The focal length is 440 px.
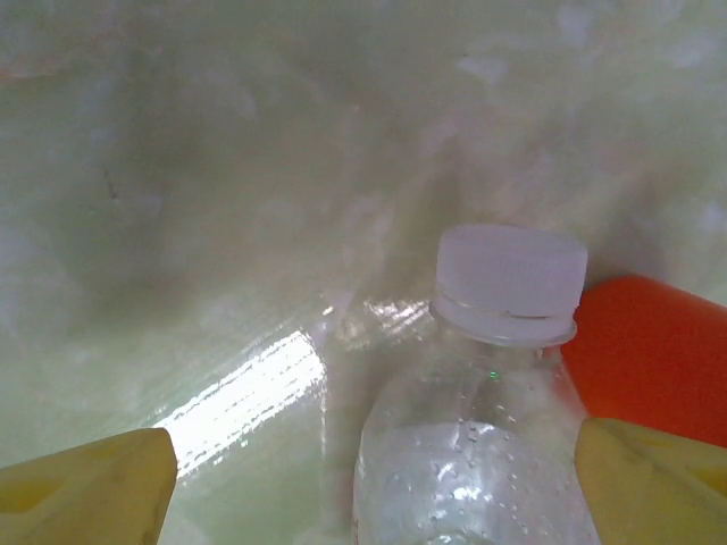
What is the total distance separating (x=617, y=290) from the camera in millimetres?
140

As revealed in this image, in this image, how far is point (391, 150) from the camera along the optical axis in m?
0.118

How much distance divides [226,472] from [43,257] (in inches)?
3.20

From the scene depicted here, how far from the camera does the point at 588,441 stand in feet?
0.289

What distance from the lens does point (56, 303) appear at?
0.111m

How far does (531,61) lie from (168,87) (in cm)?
9.3

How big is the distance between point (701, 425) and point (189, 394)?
5.09 inches

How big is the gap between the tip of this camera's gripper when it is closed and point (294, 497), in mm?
71

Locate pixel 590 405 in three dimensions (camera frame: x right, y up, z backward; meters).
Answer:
(0.063, -0.038, -0.125)

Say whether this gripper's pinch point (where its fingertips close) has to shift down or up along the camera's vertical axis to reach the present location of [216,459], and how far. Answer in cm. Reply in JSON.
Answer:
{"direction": "down", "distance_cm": 2.1}

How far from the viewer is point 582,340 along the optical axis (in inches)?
5.29

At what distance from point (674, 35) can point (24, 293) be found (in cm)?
18.9

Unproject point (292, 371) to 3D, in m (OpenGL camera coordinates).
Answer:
(-0.022, -0.029, -0.132)

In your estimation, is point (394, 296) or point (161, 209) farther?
point (394, 296)

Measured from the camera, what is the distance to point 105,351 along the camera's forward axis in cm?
11.7

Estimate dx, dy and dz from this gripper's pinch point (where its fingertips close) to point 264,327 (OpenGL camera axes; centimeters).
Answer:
(-3.1, 2.1, -3.3)

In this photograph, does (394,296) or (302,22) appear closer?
(302,22)

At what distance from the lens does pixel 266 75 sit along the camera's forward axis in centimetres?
10.5

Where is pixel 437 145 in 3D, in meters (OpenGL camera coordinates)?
(0.019, 0.035, -0.120)

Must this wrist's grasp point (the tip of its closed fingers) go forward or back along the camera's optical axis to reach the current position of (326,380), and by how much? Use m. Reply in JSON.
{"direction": "forward", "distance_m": 0.043}

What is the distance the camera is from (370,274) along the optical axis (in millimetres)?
128

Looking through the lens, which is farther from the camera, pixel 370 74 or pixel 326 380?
pixel 326 380

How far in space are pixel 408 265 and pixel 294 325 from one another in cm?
3.7

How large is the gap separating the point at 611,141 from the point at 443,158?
2.13 inches

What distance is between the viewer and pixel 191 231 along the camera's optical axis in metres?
0.113
